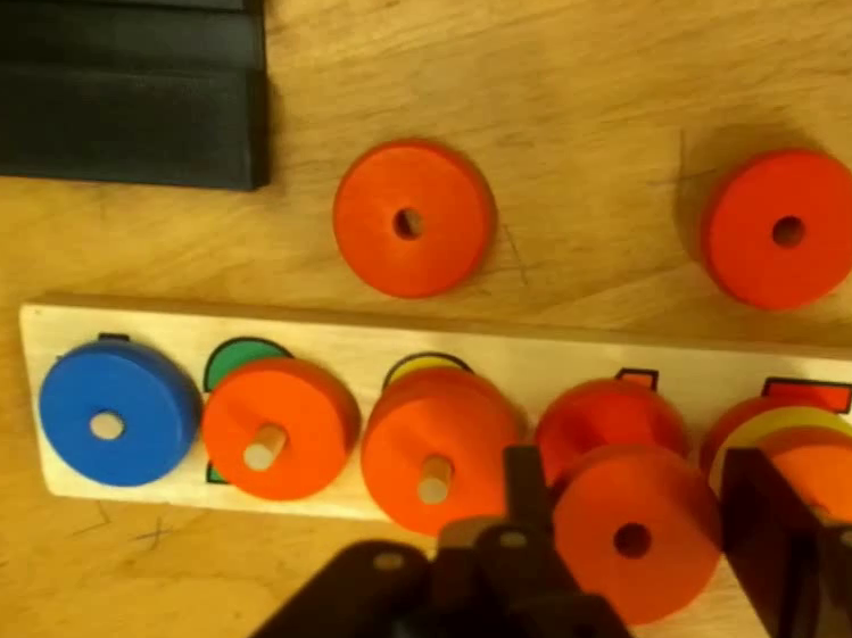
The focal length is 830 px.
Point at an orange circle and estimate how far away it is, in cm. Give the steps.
Pixel: (408, 177)
Opposite edges: (340, 183), (483, 254)
Size in the image = √((483 - 340)² + (254 - 183)²) = 160 px
Actual size ≈ 3.7 cm
Distance from the camera = focal length × actual size / size in the image = 830 × 3.7 / 160 = 19.2 cm
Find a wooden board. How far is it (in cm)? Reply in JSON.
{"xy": [706, 373], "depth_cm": 20.2}
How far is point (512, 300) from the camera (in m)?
0.21
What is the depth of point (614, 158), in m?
0.20
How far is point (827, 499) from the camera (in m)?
0.18
